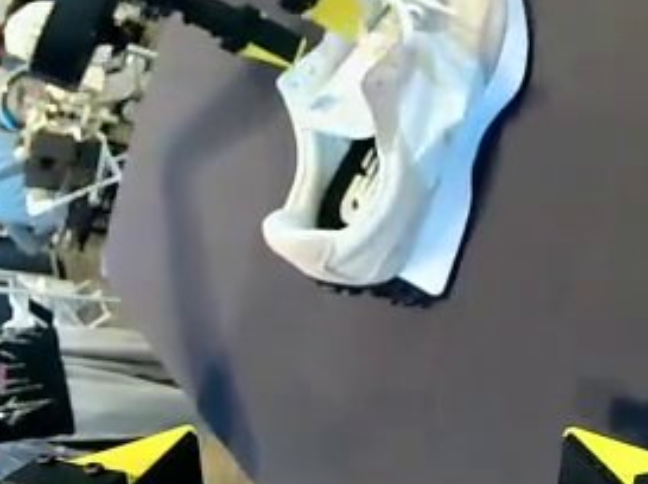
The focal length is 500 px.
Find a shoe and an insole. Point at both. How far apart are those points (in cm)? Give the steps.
Shoe: pixel (392, 110), depth ≈ 26.9 cm
Insole: pixel (352, 188), depth ≈ 31.4 cm
Offset across the image ≈ 4.6 cm
Depth offset = 31.4 − 26.9 = 4.5 cm
Distance = √(offset across the image² + depth offset²) = √(4.6² + 4.5²) = 6.4 cm
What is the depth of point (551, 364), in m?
0.288
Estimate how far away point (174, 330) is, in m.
0.653
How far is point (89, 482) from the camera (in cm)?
6.6
